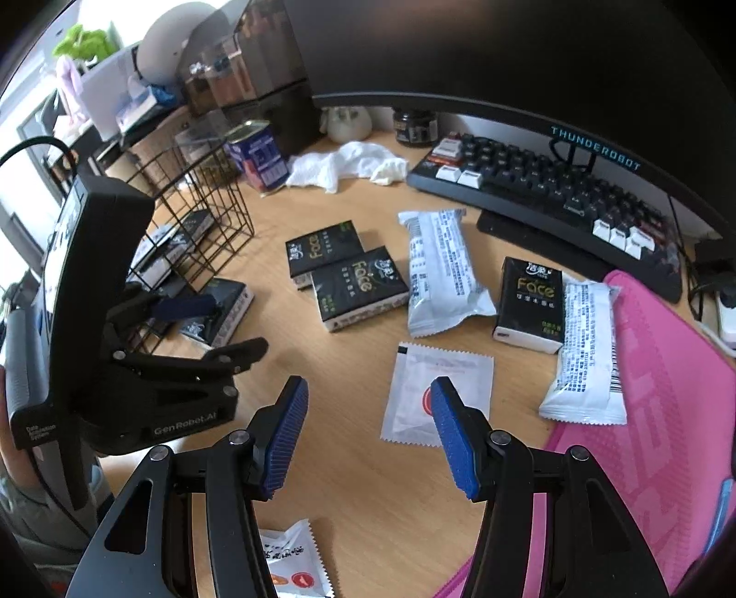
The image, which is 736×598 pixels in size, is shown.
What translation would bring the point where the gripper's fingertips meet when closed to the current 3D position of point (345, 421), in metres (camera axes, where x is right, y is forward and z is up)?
(-0.014, 0.032, -0.031)

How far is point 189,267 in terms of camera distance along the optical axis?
0.904 ft

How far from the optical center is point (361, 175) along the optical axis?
303 mm

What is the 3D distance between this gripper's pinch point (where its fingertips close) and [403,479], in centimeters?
6.1

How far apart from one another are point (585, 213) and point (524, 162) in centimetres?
8.5

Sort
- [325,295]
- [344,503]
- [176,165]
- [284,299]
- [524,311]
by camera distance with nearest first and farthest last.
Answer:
1. [344,503]
2. [524,311]
3. [325,295]
4. [284,299]
5. [176,165]

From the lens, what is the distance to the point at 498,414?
0.477 feet

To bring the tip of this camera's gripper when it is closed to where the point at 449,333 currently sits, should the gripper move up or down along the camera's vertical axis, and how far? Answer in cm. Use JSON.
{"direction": "up", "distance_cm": 2.0}

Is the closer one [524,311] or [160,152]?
[524,311]

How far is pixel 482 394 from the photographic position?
0.15 meters

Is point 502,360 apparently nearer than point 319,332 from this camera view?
Yes

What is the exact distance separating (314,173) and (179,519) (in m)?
0.33

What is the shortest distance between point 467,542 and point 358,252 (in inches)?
8.06

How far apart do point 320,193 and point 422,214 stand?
0.459 ft

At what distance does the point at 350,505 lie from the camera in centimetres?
13.1

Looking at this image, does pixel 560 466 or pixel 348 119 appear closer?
pixel 560 466

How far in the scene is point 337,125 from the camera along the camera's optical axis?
346mm

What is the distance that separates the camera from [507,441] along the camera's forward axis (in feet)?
0.23

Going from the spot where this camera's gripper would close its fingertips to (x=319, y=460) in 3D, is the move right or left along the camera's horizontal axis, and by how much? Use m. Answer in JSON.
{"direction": "left", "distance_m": 0.029}

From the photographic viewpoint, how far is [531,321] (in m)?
0.15

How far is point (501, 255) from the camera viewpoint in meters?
0.21

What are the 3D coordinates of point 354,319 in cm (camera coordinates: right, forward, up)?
(-0.8, 19.3, -0.8)

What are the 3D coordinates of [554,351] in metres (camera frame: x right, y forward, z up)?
(0.119, 0.150, -0.027)

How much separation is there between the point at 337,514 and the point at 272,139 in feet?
1.19

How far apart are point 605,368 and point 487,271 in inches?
4.53

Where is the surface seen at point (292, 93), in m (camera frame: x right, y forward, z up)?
(-0.107, 0.315, 0.312)

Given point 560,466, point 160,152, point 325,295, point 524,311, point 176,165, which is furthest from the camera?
point 176,165
